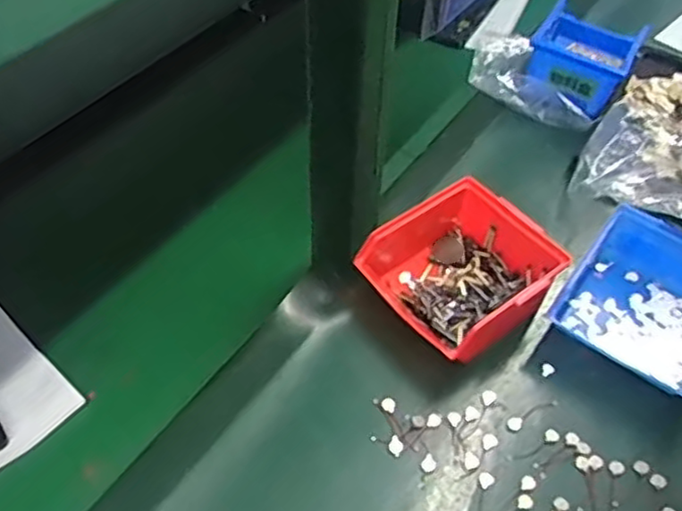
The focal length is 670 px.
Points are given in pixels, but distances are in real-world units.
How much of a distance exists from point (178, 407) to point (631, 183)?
17.81 inches

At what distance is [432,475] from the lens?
1.578 feet

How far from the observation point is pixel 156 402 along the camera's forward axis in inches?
20.05

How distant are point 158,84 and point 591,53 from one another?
0.514m

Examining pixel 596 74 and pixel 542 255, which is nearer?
pixel 542 255

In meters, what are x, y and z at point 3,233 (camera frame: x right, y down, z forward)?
(-0.417, -0.027, 0.823)

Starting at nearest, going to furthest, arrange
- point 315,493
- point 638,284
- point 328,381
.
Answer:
point 315,493 < point 328,381 < point 638,284

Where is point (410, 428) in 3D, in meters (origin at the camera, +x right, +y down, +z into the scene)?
(0.052, 0.129, 0.502)

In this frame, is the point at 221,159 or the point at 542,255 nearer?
the point at 542,255

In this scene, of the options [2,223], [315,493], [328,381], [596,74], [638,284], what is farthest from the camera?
[2,223]

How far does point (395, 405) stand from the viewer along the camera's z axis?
1.681 ft

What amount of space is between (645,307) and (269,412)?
0.324 m

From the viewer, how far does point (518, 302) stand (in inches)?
19.78

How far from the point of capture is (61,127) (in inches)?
33.10

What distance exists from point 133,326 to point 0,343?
0.105m

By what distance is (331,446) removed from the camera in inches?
19.34

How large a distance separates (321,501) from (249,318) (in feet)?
0.525

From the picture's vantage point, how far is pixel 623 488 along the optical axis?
475mm

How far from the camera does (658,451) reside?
0.491m

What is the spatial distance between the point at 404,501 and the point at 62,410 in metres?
0.264

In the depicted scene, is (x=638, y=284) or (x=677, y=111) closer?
(x=638, y=284)

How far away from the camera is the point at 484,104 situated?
0.734 metres

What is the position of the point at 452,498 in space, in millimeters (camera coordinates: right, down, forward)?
(78, 170, 470)
